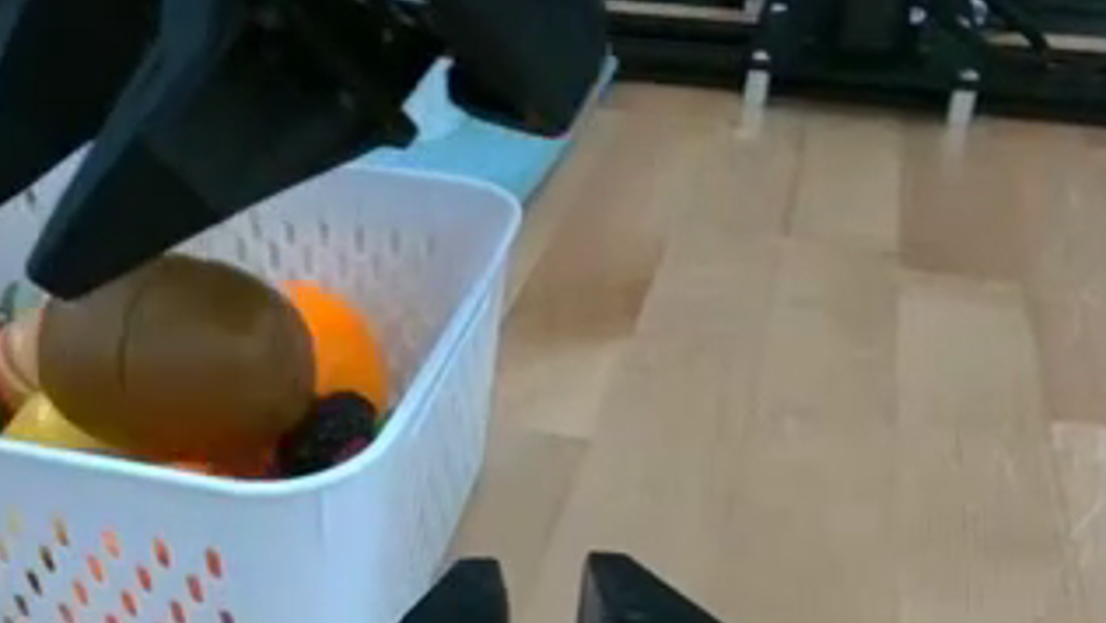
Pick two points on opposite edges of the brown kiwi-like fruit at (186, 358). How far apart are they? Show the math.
Real size ≈ 6.3 cm
Edge pixels: (40, 358), (313, 358)
Size in pixels = 313 - 40 = 273 px
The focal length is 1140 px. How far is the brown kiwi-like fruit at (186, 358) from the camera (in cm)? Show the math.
Depth = focal length * real size / size in pixels = 1140 * 6.3 / 273 = 26.3 cm
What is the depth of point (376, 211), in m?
0.32
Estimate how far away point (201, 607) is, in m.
0.22
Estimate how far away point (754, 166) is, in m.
0.54
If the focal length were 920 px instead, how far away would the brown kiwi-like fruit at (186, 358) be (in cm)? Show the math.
Depth = focal length * real size / size in pixels = 920 * 6.3 / 273 = 21.2 cm
